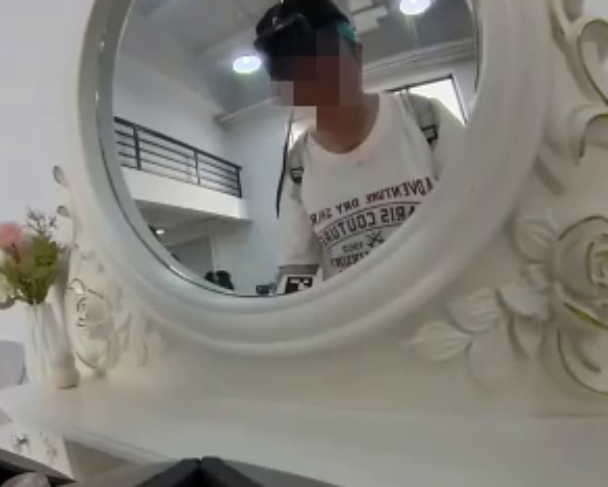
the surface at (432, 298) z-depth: 0.22 metres.
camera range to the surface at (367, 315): 0.23 metres.
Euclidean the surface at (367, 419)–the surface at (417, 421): 0.04 metres.
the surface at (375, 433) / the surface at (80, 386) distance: 0.36 metres.
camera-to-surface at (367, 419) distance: 0.23 metres.
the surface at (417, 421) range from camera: 0.22 metres.
